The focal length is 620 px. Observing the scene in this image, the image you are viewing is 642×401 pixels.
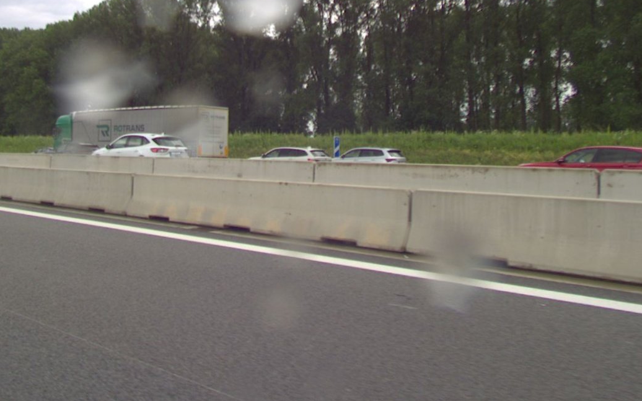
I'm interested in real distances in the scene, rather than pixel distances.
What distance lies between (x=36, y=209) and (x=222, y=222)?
16.9ft

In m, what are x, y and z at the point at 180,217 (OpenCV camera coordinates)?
(-2.51, 0.29, 10.87)

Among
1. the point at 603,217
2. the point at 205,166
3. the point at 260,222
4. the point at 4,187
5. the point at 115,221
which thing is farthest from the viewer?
the point at 205,166

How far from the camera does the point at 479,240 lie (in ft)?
25.4

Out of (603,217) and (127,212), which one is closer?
(603,217)

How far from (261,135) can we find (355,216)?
55.5 metres

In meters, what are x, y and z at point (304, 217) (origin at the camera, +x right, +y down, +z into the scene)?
(-0.27, 0.24, 9.36)

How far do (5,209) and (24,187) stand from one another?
192 centimetres

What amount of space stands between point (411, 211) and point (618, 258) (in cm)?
240

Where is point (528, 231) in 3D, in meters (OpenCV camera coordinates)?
(2.35, 0.32, 7.60)

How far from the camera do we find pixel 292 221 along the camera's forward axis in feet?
31.1

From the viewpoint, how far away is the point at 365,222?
28.8 ft

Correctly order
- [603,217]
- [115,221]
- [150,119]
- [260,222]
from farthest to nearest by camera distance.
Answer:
1. [150,119]
2. [115,221]
3. [260,222]
4. [603,217]

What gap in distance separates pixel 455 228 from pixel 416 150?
44.1 metres

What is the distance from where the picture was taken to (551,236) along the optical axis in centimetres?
743

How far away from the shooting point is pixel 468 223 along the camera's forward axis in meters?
7.98

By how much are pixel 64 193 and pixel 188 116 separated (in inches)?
925

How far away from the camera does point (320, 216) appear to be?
9222 mm

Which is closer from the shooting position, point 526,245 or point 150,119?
point 526,245

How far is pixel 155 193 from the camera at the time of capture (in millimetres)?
11461

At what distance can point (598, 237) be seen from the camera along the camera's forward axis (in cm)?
716

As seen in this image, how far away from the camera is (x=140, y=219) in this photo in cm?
1155

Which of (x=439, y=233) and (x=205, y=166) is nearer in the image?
(x=439, y=233)
